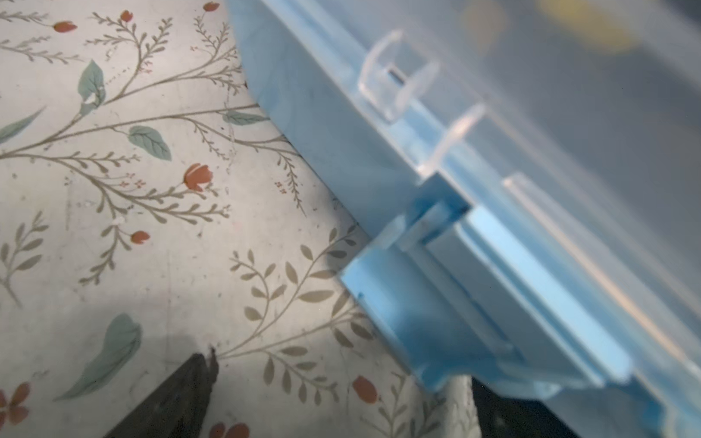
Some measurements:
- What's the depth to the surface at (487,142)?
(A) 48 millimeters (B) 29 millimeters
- A
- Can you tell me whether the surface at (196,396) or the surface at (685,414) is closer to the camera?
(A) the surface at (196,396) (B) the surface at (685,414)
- B
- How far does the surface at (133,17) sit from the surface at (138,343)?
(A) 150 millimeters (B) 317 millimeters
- A
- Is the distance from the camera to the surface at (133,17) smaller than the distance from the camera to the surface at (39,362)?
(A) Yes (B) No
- B
